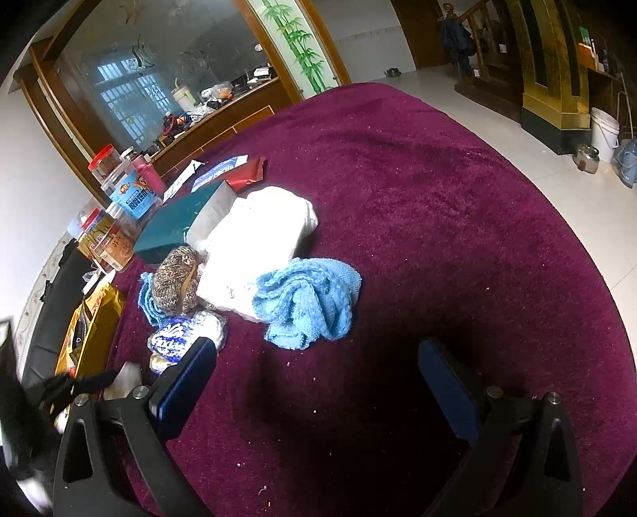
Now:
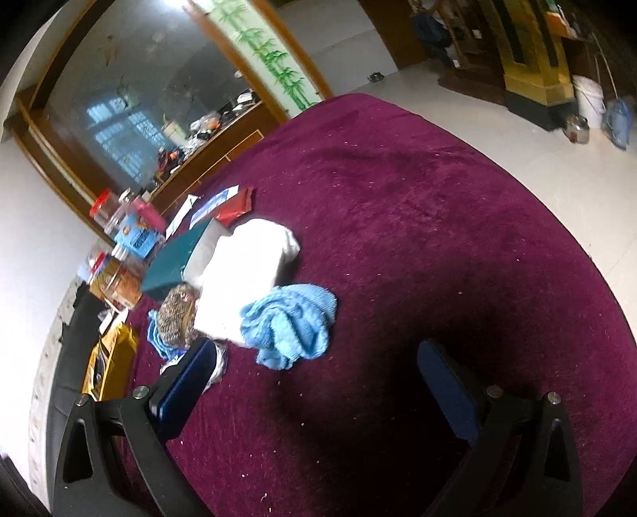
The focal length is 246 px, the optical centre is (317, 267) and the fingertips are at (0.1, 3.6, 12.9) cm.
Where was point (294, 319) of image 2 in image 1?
[320, 295]
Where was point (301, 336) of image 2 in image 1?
[327, 314]
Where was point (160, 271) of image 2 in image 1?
[157, 233]
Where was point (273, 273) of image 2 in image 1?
[293, 244]
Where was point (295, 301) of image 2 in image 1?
[325, 274]
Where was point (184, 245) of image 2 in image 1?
[189, 207]
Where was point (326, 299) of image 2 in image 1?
[353, 278]
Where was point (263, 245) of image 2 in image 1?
[283, 213]
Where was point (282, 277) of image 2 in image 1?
[299, 250]
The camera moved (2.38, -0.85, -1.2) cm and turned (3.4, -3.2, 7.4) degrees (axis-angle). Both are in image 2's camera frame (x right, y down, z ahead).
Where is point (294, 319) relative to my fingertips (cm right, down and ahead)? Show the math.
In image 1: (320, 295)
Lens distortion: small
Corrected for the turn = (320, 295) rotated by (-3.4, 3.2, -7.4) degrees = (338, 308)
Parallax in x = 338 - 294 = 44 px
Pixels from centre = 338 - 317 = 21 px
Depth = (focal length · move right - pixels from centre · move ahead) / parallax = (246 · 2.38 - 21 · (-1.2)) / 44 = (585.48 - (-25.2)) / 44 = 610.68 / 44 = 13.9 cm
Right of the camera = (x - centre x) · depth / focal length = (294 - 317) · 13.9 / 246 = -1.3 cm
Down from the camera = (y - centre y) · depth / focal length = (319 - 267) · 13.9 / 246 = 2.9 cm
From the fingertips = (right, down, depth) - fingertips = (-1.3, 2.9, 13.9) - (0.1, 3.6, 12.9) = (-1.4, -0.7, 1.0) cm
Would the fingertips close on that exact spot? maybe
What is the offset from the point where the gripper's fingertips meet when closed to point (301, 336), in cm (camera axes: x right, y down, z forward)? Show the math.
In image 1: (327, 314)
Lens distortion: small
Corrected for the turn = (327, 314) rotated by (-3.4, 3.2, -7.4) degrees = (348, 327)
Parallax in x = 348 - 301 = 47 px
Pixels from centre = 348 - 317 = 31 px
Depth = (focal length · move right - pixels from centre · move ahead) / parallax = (246 · 2.38 - 31 · (-1.2)) / 47 = (585.48 - (-37.2)) / 47 = 622.68 / 47 = 13.2 cm
Right of the camera = (x - centre x) · depth / focal length = (301 - 317) · 13.2 / 246 = -0.9 cm
Down from the camera = (y - centre y) · depth / focal length = (336 - 267) · 13.2 / 246 = 3.7 cm
From the fingertips = (right, down, depth) - fingertips = (-0.9, 3.7, 13.2) - (0.1, 3.6, 12.9) = (-1.0, 0.1, 0.3) cm
Would the fingertips close on that exact spot? yes
